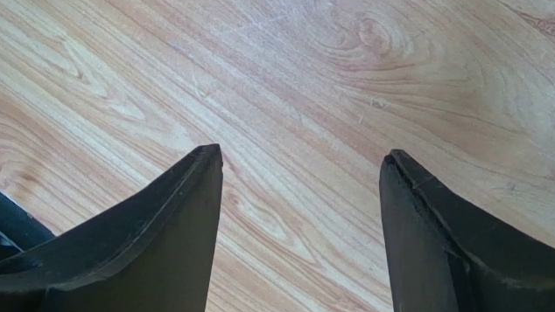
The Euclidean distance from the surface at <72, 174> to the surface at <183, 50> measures 8.6 cm.
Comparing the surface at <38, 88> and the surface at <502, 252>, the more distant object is the surface at <38, 88>.
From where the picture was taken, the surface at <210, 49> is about 22.8 cm away.
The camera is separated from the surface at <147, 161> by 25.5 cm.
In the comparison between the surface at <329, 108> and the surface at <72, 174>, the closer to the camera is the surface at <329, 108>.
